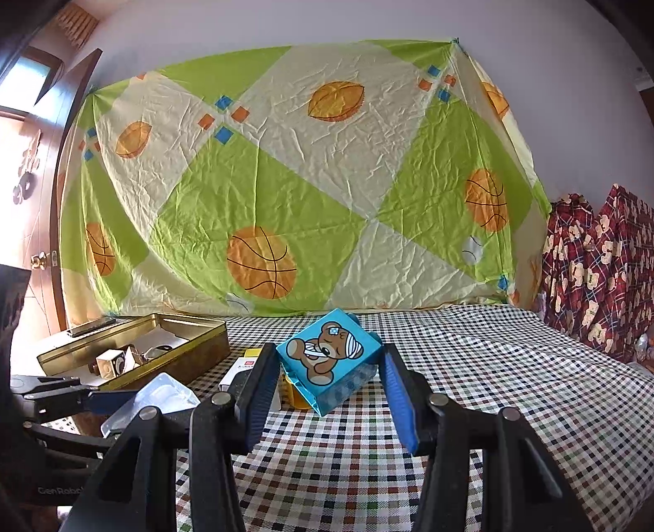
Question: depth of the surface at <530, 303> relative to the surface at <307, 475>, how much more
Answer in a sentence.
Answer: Behind the surface at <307, 475>, at a greater camera distance, sits the surface at <530, 303>, by 0.403 m.

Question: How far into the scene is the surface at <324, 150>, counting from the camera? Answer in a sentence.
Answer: From the lens, the surface at <324, 150> is about 0.517 m away.

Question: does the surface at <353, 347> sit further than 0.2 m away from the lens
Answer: No.

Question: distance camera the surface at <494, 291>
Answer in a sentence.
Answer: The camera depth at the surface at <494, 291> is 0.525 m.

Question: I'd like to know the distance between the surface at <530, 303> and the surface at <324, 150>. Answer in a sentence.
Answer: The surface at <530, 303> and the surface at <324, 150> sit about 0.664 m from each other.

